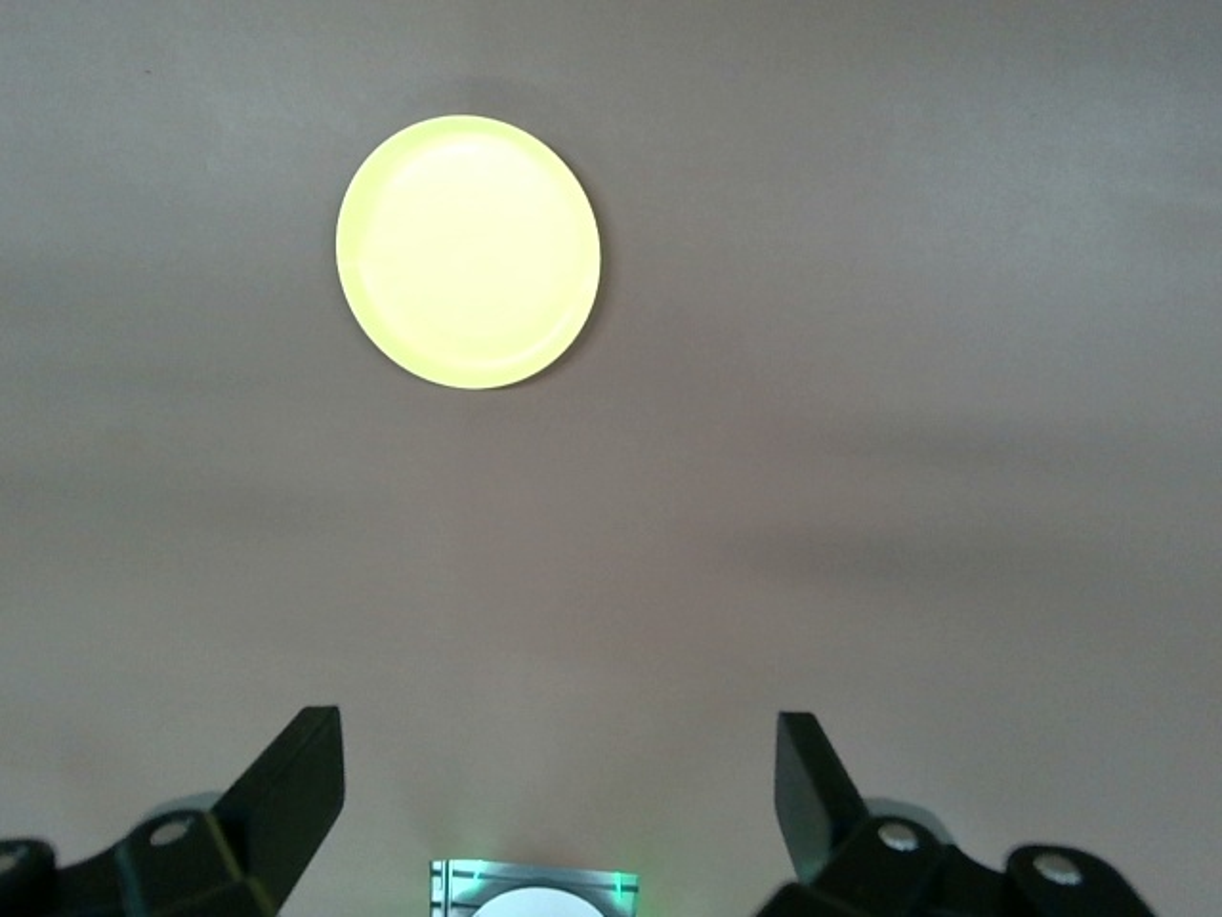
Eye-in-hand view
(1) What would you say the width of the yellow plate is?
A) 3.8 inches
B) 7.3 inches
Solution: B)
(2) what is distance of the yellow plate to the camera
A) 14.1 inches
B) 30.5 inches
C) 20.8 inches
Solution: C)
